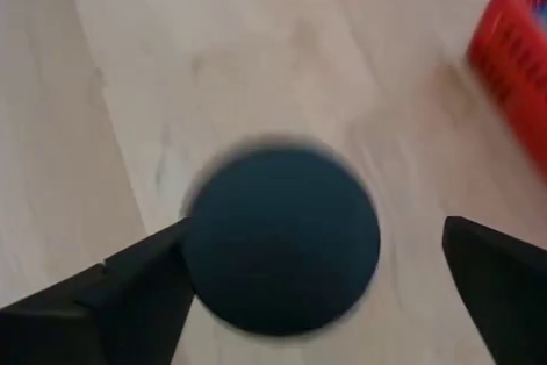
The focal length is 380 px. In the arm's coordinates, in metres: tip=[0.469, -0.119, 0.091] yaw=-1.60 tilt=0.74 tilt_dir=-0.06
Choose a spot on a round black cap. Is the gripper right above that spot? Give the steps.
Round black cap: at (282, 241)
Spot straight below the gripper: (323, 231)
Error right in the picture ≈ -0.013 m
Error up in the picture ≈ -0.006 m
Picture right, in the arm's axes = (cos(yaw), sin(yaw)) = (cos(-1.60), sin(-1.60)) = (-0.029, -1.000)
Picture up, in the arm's axes = (-sin(yaw), cos(yaw)) = (1.000, -0.029)
Move = error right · picture right + error up · picture up = -0.013 · (-0.029, -1.000) + (-0.006) · (1.000, -0.029) = (-0.006, 0.013) m
Target = tip + move = (0.469, -0.119) + (-0.006, 0.013) = (0.463, -0.106) m
Length of the move = √((-0.006)² + 0.013²) = 0.014 m
Lined up (within 0.02 m)? 0.014 < 0.02, so yes
